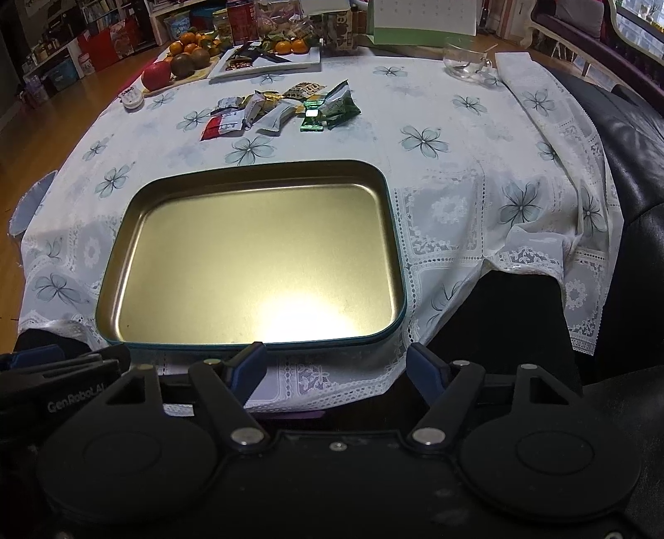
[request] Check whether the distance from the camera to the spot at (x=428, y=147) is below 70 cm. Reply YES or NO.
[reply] YES.
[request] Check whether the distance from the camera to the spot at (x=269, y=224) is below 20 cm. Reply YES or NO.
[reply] NO.
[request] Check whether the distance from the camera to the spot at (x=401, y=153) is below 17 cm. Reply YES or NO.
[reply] NO.
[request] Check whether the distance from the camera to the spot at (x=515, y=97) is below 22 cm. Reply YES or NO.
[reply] NO.
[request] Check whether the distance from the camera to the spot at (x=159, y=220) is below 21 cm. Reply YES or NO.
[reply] NO.
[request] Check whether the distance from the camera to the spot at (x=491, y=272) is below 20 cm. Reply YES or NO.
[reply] NO.
